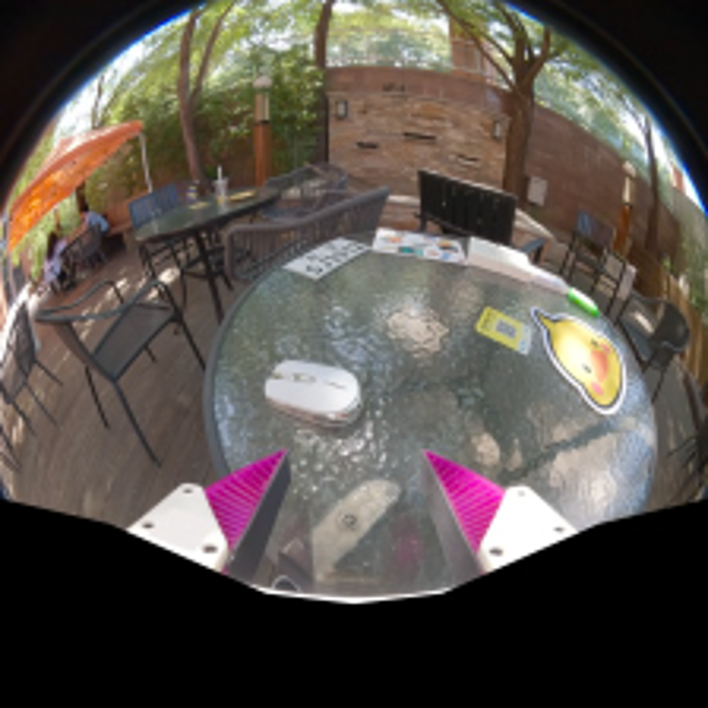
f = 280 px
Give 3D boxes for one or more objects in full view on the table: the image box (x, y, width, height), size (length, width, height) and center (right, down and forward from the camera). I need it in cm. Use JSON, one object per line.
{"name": "white computer mouse", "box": [266, 360, 94, 67], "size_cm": [9.7, 5.9, 2.5], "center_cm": [-4.0, 4.0, 27.1]}

